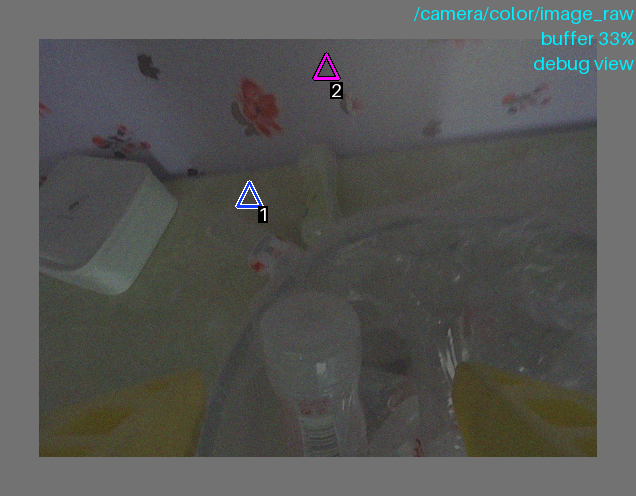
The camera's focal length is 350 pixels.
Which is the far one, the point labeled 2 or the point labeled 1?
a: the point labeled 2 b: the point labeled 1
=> b
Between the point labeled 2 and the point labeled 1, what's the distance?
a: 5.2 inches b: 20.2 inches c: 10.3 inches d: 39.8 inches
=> c
